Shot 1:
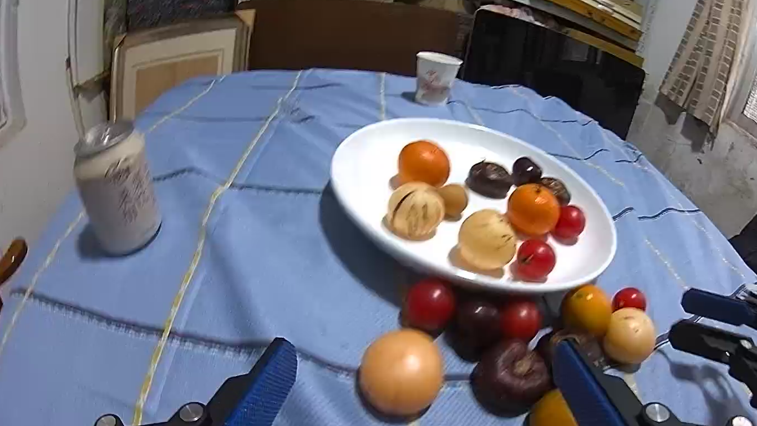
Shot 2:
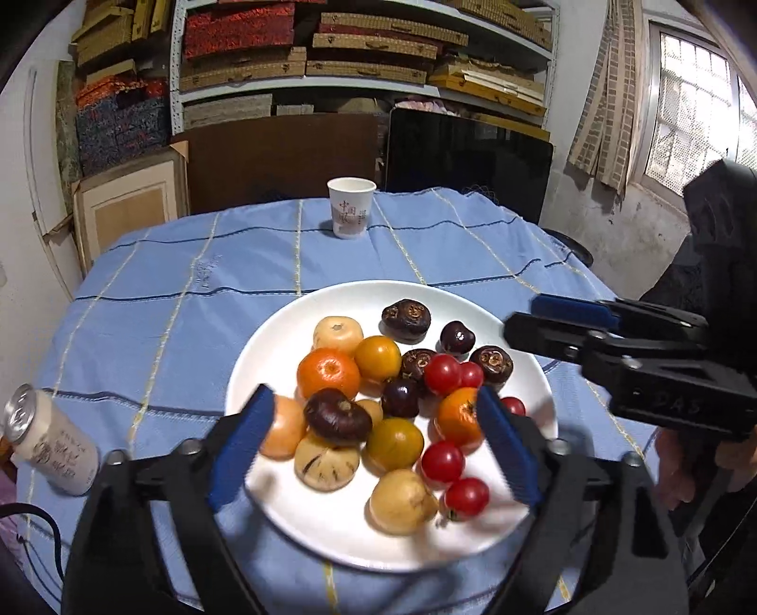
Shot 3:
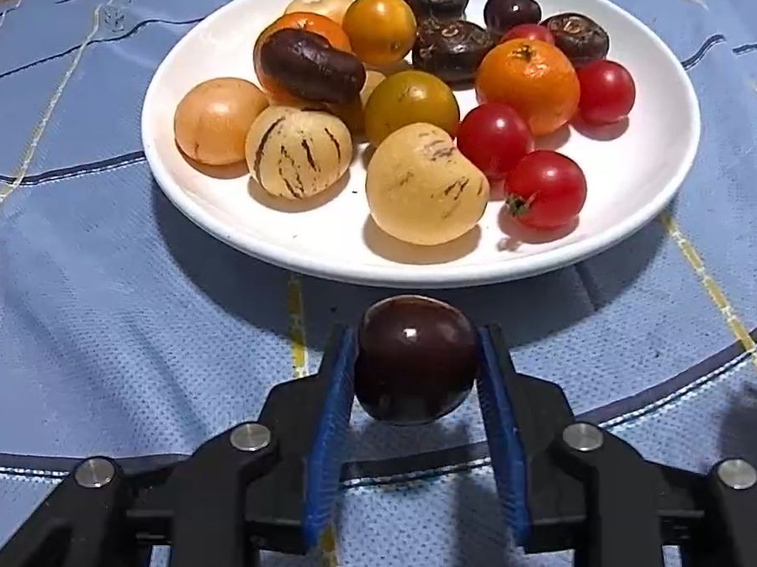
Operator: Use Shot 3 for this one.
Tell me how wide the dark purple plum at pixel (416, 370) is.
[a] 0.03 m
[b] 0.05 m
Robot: a
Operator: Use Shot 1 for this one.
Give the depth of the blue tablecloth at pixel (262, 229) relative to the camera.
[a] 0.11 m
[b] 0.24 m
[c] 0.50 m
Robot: b
